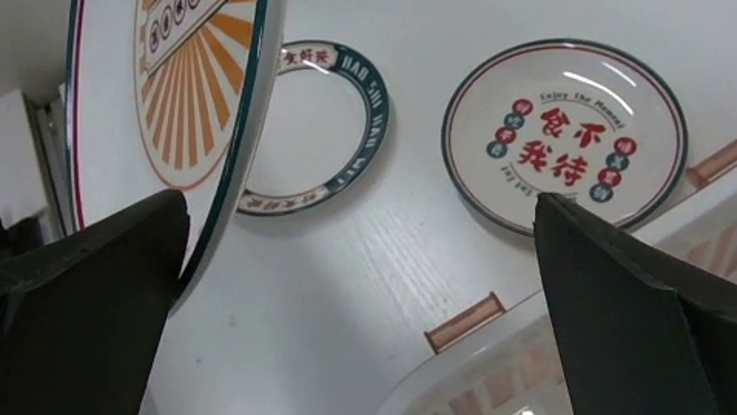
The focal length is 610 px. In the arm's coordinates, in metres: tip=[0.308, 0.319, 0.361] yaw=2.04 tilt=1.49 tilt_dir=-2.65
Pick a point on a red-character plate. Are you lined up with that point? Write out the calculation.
Red-character plate: at (563, 136)
Spot straight below the gripper: (454, 377)
Error right in the image ≈ 0.088 m
Error up in the image ≈ 0.229 m
Image right, in the arm's axes = (cos(yaw), sin(yaw)) = (cos(2.04), sin(2.04)) = (-0.452, 0.892)
Image up, in the arm's axes = (-sin(yaw), cos(yaw)) = (-0.892, -0.452)
Move = error right · image right + error up · image up = 0.088 · (-0.452, 0.892) + 0.229 · (-0.892, -0.452) = (-0.244, -0.025) m
Target = tip + move = (0.308, 0.319) + (-0.244, -0.025) = (0.064, 0.294) m
Length of the move = √((-0.244)² + (-0.025)²) = 0.245 m
Lined up (within 0.02 m)? 0.245 ≥ 0.02, so no
